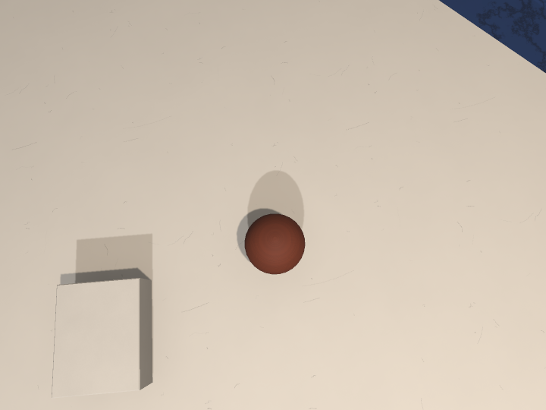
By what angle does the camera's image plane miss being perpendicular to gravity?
14°
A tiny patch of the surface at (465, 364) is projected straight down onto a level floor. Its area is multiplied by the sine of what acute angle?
90°
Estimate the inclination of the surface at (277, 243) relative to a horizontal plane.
10°
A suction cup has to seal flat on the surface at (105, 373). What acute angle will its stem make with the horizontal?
90°
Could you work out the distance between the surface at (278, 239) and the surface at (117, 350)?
167 millimeters
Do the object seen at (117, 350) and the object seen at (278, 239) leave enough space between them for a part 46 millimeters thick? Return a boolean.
True
